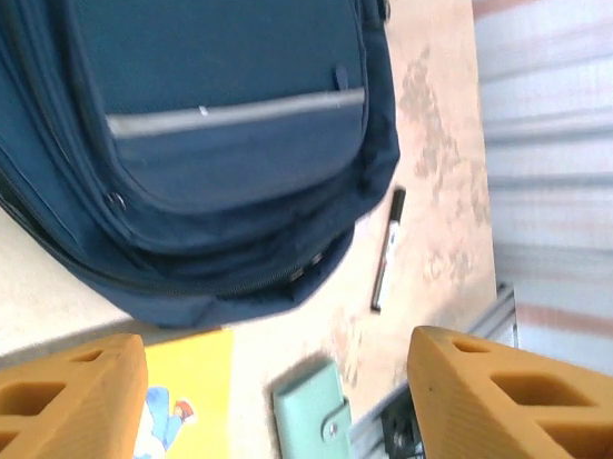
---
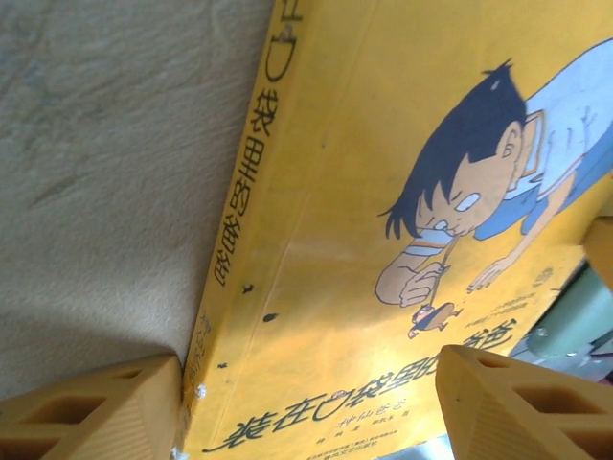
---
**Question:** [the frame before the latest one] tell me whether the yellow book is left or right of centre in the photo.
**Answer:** left

